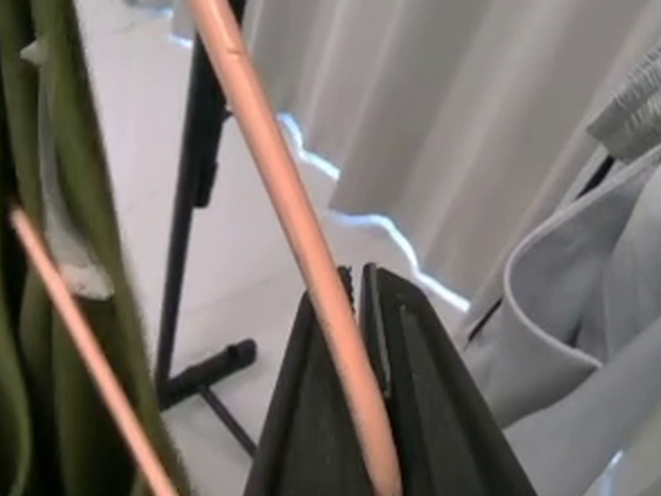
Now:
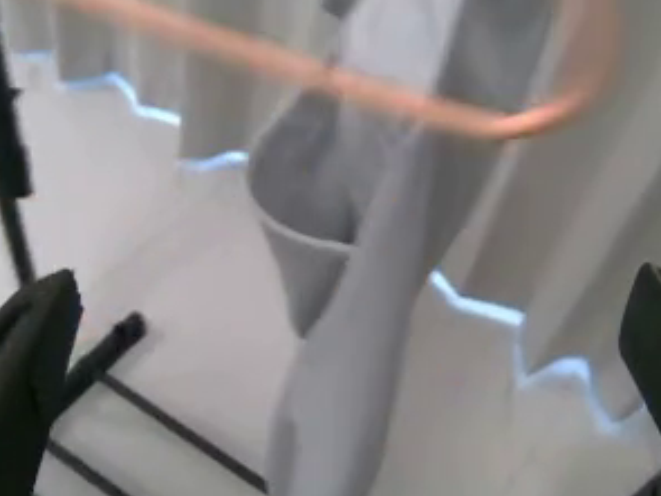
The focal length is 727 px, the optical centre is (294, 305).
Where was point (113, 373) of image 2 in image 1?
[214, 390]
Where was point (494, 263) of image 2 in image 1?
hidden
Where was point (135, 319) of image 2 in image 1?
[248, 346]
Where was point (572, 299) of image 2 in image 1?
out of view
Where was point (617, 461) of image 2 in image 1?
out of view
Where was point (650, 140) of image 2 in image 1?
out of view
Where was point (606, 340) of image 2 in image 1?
out of view
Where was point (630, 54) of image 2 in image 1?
out of view
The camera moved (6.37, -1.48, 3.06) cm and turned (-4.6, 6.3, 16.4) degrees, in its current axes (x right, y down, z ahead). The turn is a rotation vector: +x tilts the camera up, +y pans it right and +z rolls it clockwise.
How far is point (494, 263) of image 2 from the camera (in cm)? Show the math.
In image 1: hidden, so can't triangulate
Estimated depth ≈ 132.1 cm
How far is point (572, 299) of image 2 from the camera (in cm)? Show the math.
In image 1: out of view, so can't triangulate
Estimated depth ≈ 123.2 cm
